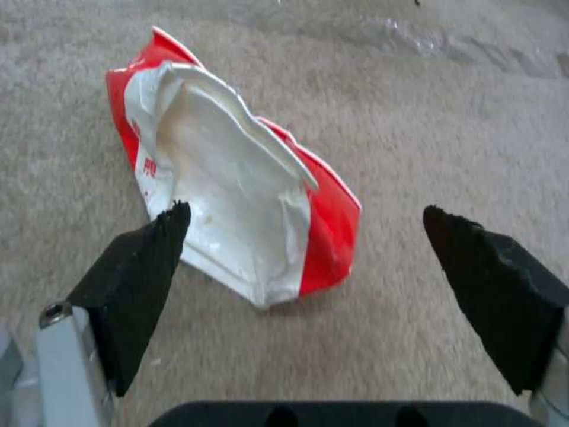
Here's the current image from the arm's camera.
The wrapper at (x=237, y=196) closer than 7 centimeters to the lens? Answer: No.
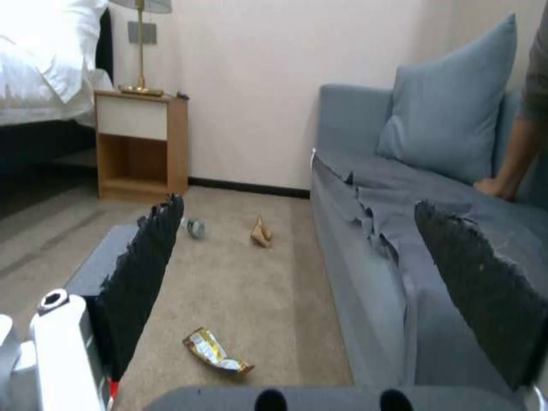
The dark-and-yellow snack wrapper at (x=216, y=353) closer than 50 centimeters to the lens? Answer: No.
